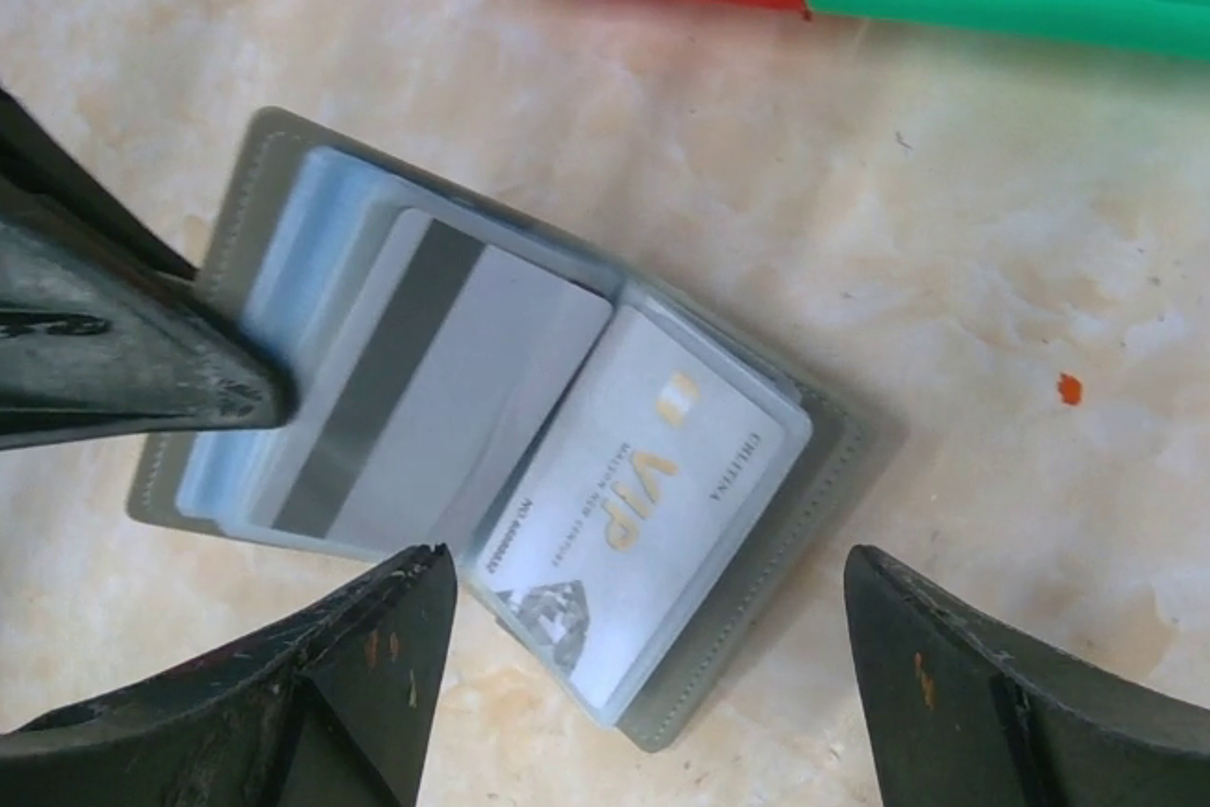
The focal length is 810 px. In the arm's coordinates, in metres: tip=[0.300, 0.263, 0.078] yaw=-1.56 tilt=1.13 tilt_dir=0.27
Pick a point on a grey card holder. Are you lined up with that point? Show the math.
Grey card holder: at (283, 138)
Spot straight below the gripper: (724, 571)
Error right in the image: about -0.056 m
Error up in the image: about 0.079 m
Image right, in the arm's axes = (cos(yaw), sin(yaw)) = (cos(-1.56), sin(-1.56)) = (0.011, -1.000)
Image up, in the arm's axes = (-sin(yaw), cos(yaw)) = (1.000, 0.011)
Move = error right * image right + error up * image up = -0.056 * (0.011, -1.000) + 0.079 * (1.000, 0.011) = (0.078, 0.057) m
Target = tip + move = (0.300, 0.263) + (0.078, 0.057) = (0.378, 0.320) m
Length of the move = sqrt(0.078^2 + 0.057^2) = 0.097 m
Lined up (within 0.02 m)? 0.097 >= 0.02, so no
